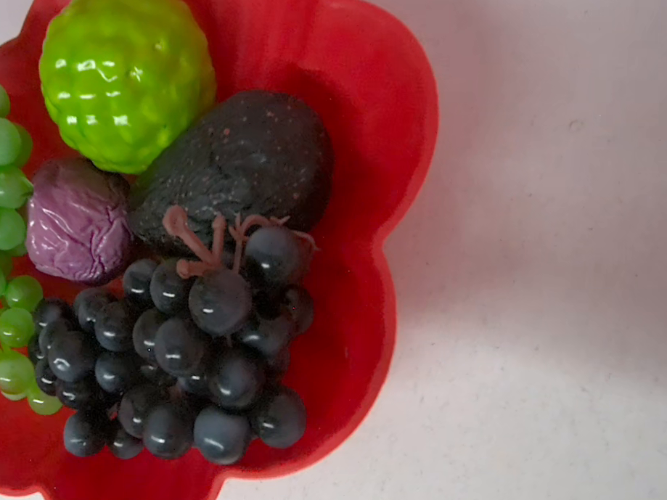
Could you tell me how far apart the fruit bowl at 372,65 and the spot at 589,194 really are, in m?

0.088

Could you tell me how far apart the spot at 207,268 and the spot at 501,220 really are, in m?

0.116

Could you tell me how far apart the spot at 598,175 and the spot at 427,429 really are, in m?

0.103

